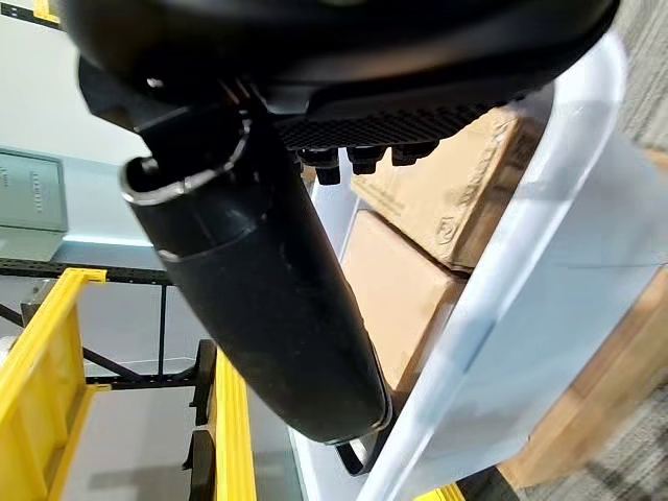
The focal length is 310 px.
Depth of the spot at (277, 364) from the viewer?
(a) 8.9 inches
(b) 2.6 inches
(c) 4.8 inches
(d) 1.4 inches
b
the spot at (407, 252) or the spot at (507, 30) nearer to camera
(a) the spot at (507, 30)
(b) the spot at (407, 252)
a
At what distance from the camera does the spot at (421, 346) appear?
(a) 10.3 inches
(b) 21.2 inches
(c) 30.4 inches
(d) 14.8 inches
d
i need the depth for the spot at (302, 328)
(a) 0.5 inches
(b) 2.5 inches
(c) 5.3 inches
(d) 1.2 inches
b
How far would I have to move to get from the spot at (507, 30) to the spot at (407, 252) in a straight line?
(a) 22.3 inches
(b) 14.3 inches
b
